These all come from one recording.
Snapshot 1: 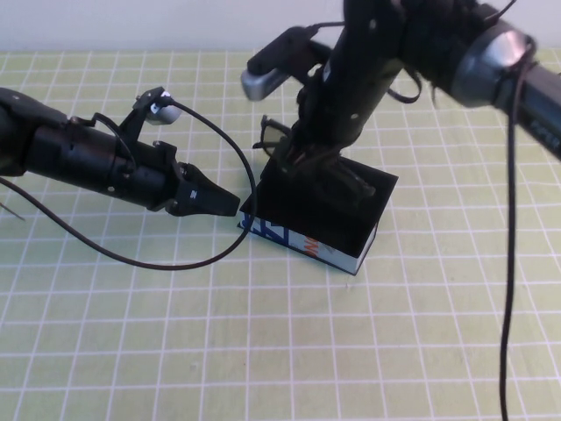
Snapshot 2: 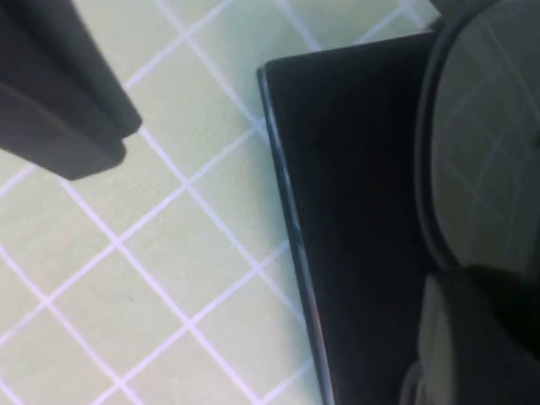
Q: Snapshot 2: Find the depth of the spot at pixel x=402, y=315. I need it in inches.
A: Approximately 8.3 inches.
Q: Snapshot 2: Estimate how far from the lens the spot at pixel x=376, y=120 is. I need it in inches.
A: Approximately 8.1 inches.
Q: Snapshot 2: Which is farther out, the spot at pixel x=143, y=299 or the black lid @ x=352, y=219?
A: The spot at pixel x=143, y=299.
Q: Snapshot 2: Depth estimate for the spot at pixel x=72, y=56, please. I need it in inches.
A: Approximately 4.6 inches.
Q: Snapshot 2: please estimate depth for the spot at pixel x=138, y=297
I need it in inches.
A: Approximately 9.5 inches.
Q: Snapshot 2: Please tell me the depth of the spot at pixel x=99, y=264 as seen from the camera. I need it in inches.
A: Approximately 9.5 inches.
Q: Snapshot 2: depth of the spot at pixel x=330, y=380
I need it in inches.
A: Approximately 8.3 inches.
